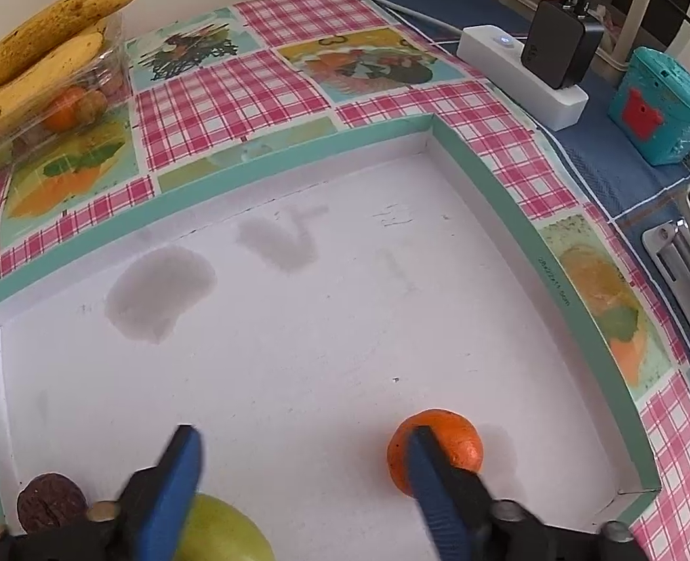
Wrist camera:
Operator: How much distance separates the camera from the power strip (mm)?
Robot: approx. 277 mm
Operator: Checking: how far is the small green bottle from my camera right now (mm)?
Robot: no small green bottle in view
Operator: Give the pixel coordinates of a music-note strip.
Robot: not visible
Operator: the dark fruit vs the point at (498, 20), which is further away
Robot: the point at (498, 20)
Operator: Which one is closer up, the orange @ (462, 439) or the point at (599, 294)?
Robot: the orange @ (462, 439)
